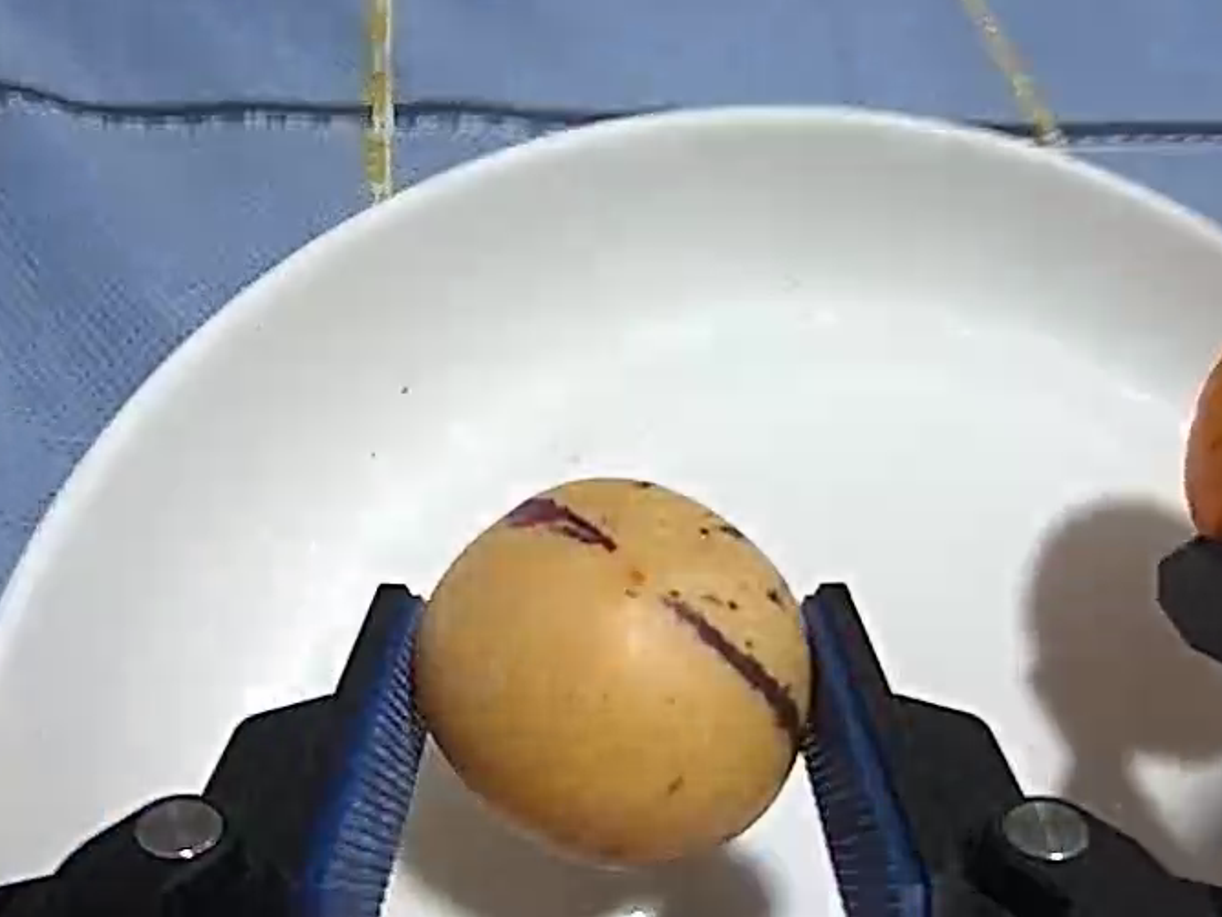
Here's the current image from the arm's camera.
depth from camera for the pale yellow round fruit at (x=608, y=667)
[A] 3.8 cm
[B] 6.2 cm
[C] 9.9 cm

[C] 9.9 cm

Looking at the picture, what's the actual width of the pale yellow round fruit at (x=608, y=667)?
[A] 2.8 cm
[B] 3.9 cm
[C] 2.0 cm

[B] 3.9 cm

